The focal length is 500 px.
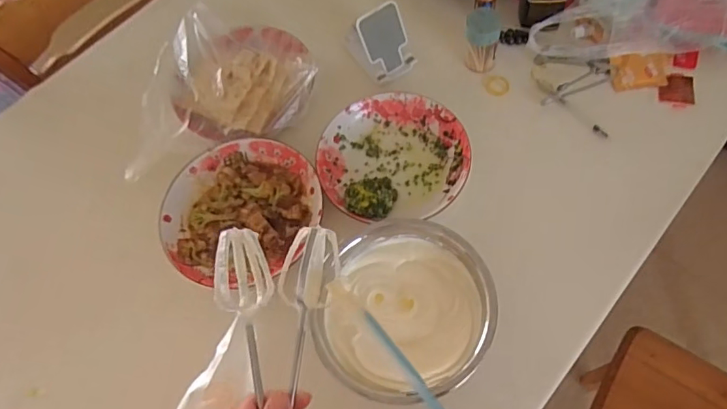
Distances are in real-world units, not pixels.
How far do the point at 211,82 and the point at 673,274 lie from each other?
1120 mm

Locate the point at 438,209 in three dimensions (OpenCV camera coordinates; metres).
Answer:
(0.096, 0.007, 0.626)

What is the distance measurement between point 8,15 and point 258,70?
0.464 m

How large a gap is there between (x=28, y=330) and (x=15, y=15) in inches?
21.10

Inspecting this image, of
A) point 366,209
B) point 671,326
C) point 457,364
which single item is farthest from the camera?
point 671,326

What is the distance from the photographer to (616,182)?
61.5 centimetres

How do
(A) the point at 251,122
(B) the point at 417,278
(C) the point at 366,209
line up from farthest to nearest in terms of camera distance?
(A) the point at 251,122 > (C) the point at 366,209 > (B) the point at 417,278

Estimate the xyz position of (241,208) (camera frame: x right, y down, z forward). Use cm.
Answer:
(-15.1, 0.6, 65.7)

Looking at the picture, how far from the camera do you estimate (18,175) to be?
2.376 feet

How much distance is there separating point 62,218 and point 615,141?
0.727 metres

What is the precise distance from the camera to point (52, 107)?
76.3 centimetres

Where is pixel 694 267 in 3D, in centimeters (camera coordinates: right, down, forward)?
(81.2, 15.4, 113.1)

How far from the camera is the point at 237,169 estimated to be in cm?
67.9

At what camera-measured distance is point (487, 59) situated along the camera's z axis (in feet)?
2.313

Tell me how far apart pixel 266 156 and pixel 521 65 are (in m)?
0.387

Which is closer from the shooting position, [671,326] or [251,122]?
[251,122]

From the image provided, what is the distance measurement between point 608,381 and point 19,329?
836 mm

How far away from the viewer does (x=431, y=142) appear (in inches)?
26.57

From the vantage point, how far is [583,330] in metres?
0.547

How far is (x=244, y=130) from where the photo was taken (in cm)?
68.4

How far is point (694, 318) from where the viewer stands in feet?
3.712

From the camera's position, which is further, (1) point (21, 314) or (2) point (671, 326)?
(2) point (671, 326)
